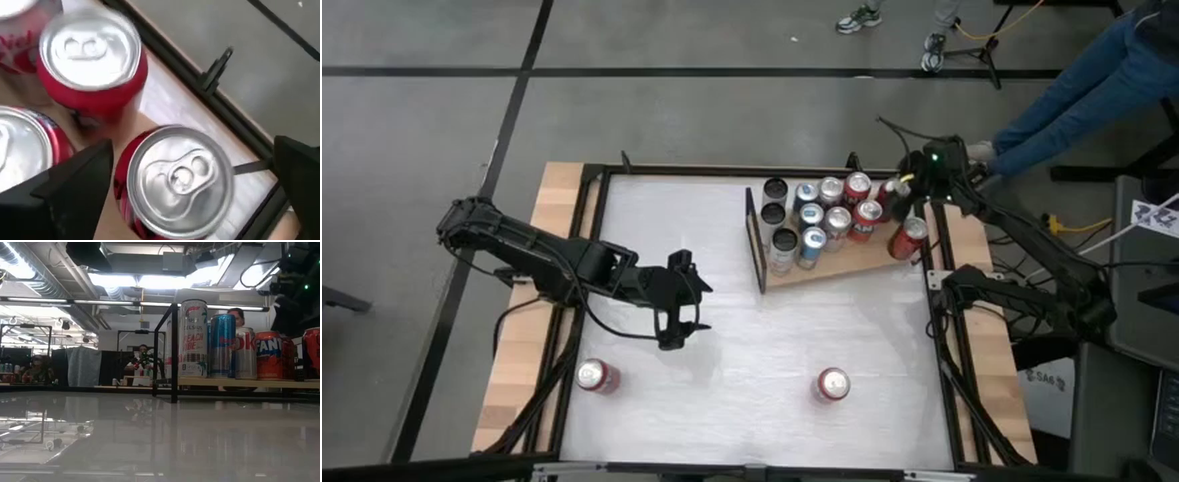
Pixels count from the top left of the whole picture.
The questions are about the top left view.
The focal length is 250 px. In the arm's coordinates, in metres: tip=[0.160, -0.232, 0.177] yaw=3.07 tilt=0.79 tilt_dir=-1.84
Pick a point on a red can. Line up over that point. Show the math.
Red can: at (174, 183)
Spot straight below the gripper: (184, 158)
Offset right in the picture ≈ -0.005 m
Offset up in the picture ≈ -0.011 m
Picture right, in the arm's axes = (cos(yaw), sin(yaw)) = (cos(3.07), sin(3.07)) = (-0.997, 0.072)
Picture up, in the arm's axes = (-sin(yaw), cos(yaw)) = (-0.072, -0.997)
Move = offset right · picture right + offset up · picture up = -0.005 · (-0.997, 0.072) + (-0.011) · (-0.072, -0.997) = (0.006, 0.011) m
Target = tip + move = (0.160, -0.232) + (0.006, 0.011) = (0.166, -0.221) m
Length of the move = √(0.006² + 0.011²) = 0.013 m
Lined up before the move (within 0.02 m)? 0.013 < 0.02, so yes
